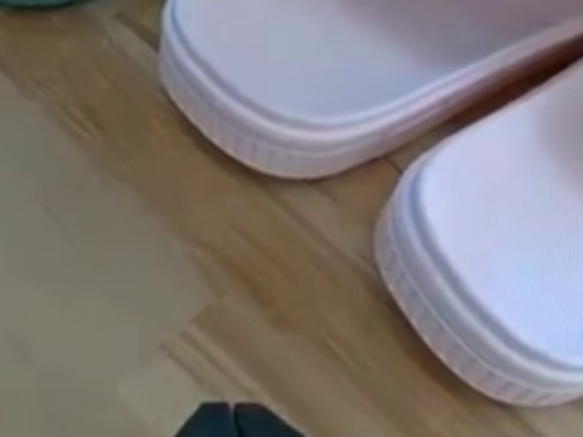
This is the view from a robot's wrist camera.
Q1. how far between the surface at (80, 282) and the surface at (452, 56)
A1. 13.0 centimeters

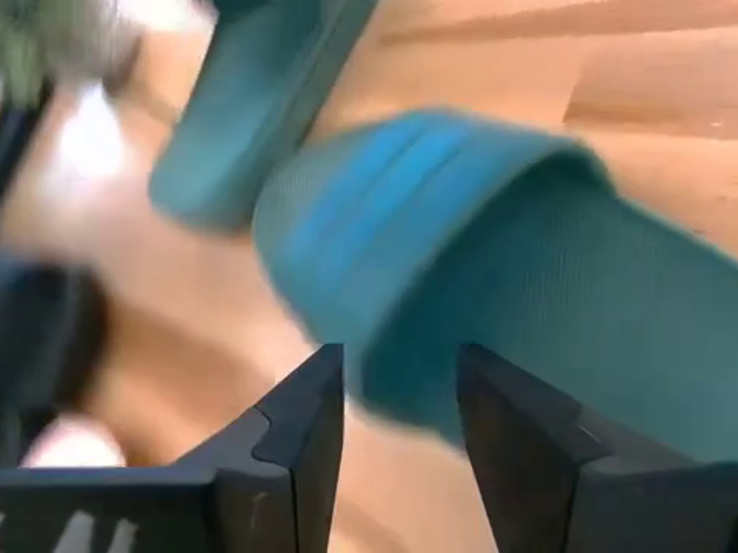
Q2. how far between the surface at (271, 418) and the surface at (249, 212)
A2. 20.9 centimeters

